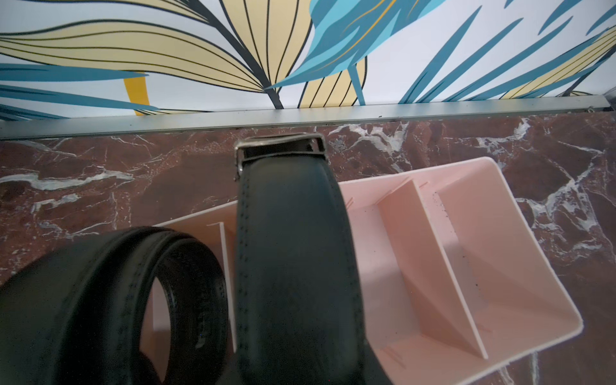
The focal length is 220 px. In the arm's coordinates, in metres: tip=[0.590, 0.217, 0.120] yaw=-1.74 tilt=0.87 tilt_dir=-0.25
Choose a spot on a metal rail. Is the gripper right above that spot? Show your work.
Metal rail: at (299, 116)
Going straight down, the gripper lands at: (292, 299)
Gap right in the image: about 0.006 m
Gap up in the image: about 0.198 m
Image right, in the arm's axes = (cos(yaw), sin(yaw)) = (cos(-1.74), sin(-1.74)) = (-0.168, -0.986)
Image up, in the arm's axes = (-sin(yaw), cos(yaw)) = (0.986, -0.168)
Move = gap right * image right + gap up * image up = 0.006 * (-0.168, -0.986) + 0.198 * (0.986, -0.168) = (0.194, -0.039) m
New position = tip + move = (0.590, 0.217) + (0.194, -0.039) = (0.784, 0.178) m
Length of the move = sqrt(0.194^2 + (-0.039)^2) = 0.198 m
Lined up (within 0.02 m)? 0.198 >= 0.02, so no
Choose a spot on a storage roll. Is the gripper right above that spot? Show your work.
Storage roll: at (467, 266)
Going straight down, the gripper lands at: (292, 299)
Gap right in the image: about 0.170 m
Gap up in the image: about 0.028 m
Image right, in the arm's axes = (cos(yaw), sin(yaw)) = (cos(-1.74), sin(-1.74)) = (-0.168, -0.986)
Image up, in the arm's axes = (-sin(yaw), cos(yaw)) = (0.986, -0.168)
Move = gap right * image right + gap up * image up = 0.170 * (-0.168, -0.986) + 0.028 * (0.986, -0.168) = (-0.001, -0.172) m
New position = tip + move = (0.590, 0.217) + (-0.001, -0.172) = (0.589, 0.045) m
Length of the move = sqrt((-0.001)^2 + (-0.172)^2) = 0.172 m
Lined up (within 0.02 m)? 0.172 >= 0.02, so no
